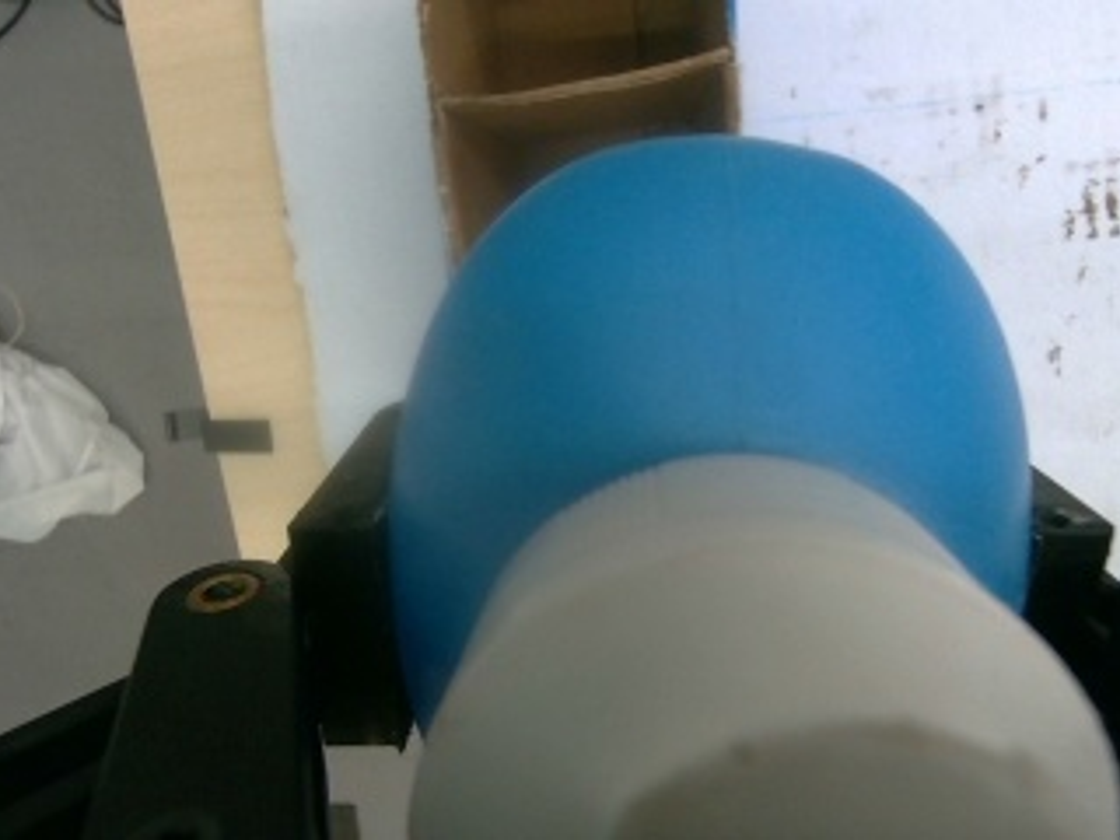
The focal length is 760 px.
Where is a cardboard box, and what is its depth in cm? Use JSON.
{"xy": [509, 61], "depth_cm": 39.3}
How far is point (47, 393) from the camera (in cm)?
116.3
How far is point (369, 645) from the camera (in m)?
0.091
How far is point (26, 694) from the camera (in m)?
1.312
